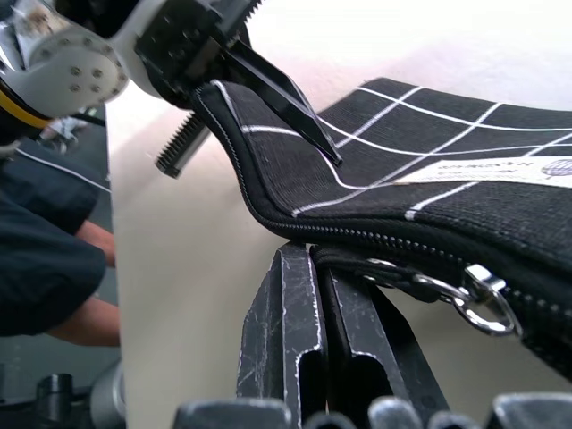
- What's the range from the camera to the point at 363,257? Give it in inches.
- 2.8 in
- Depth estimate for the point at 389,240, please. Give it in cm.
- 6.7 cm
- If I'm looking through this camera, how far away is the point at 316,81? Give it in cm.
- 22.1 cm
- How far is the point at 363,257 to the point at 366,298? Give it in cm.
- 0.8 cm
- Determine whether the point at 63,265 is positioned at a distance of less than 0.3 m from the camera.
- no
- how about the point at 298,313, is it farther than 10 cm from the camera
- no
